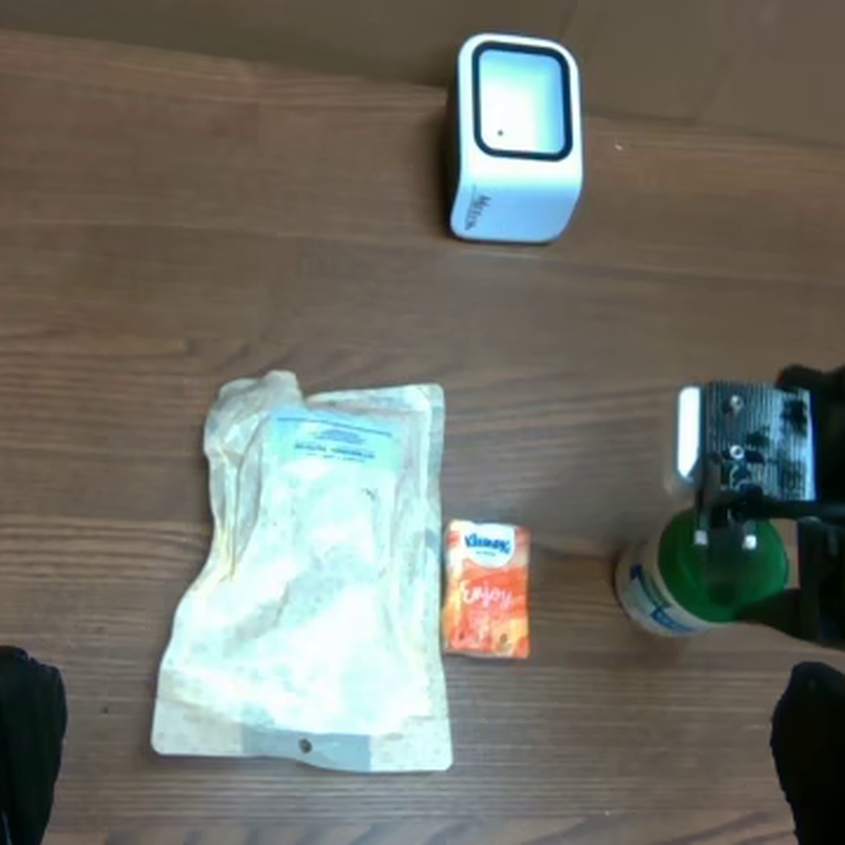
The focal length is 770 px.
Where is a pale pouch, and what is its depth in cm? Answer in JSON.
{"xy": [301, 677], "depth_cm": 40.3}
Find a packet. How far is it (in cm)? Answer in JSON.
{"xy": [484, 620], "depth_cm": 43.0}
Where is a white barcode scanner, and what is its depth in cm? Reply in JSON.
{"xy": [515, 95], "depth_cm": 52.7}
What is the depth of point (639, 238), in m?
0.601
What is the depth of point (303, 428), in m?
0.436
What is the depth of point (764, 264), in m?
0.617
